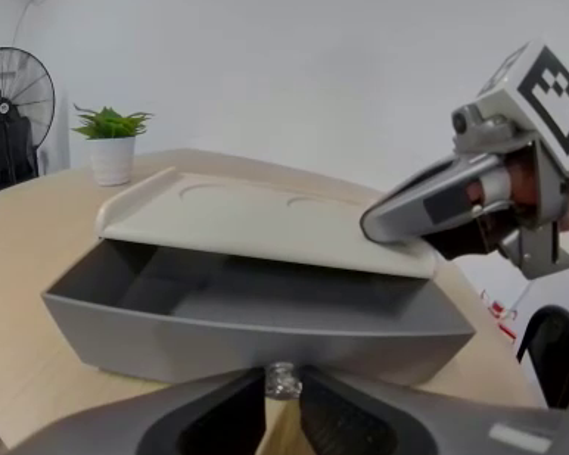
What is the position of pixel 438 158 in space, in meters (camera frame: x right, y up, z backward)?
(0.604, 0.289, -0.788)

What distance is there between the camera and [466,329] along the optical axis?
0.382 feet

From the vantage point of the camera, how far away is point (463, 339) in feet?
0.362

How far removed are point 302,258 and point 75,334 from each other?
14.5cm

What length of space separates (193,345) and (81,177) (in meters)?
0.582

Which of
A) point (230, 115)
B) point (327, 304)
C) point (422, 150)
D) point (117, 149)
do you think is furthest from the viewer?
point (230, 115)

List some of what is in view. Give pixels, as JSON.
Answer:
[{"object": "plain white wall", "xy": [314, 22]}]

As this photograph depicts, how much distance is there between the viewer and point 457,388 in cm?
13.3

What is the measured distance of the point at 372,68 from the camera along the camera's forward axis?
74.2 centimetres

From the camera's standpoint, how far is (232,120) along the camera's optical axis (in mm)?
930

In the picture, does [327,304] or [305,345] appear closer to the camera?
[305,345]

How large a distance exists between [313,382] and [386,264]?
95 mm

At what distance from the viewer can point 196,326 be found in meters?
0.090

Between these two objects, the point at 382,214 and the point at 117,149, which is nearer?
the point at 382,214

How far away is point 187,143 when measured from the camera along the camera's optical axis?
1011 millimetres

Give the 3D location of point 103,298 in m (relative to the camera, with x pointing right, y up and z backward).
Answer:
(-0.118, -0.043, -0.115)

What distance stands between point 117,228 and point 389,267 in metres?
0.179

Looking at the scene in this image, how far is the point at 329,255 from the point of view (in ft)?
0.450
